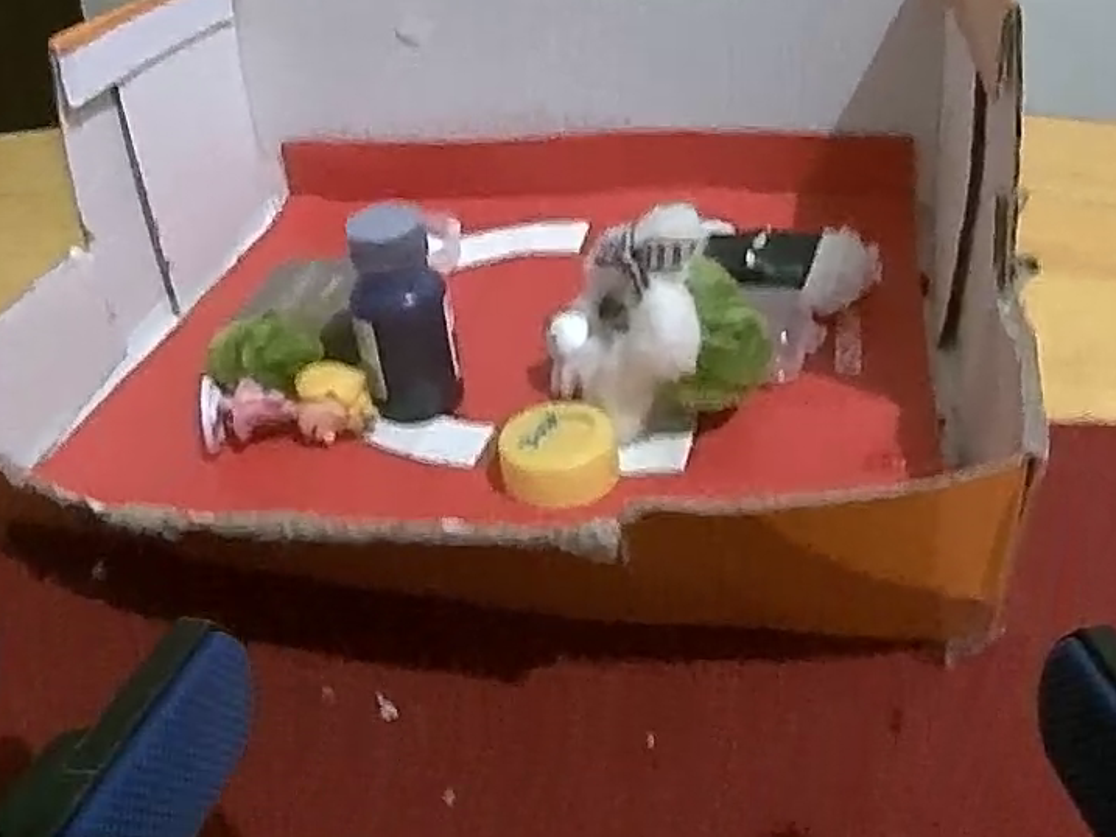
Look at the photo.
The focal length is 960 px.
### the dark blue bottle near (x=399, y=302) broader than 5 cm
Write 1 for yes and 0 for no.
0

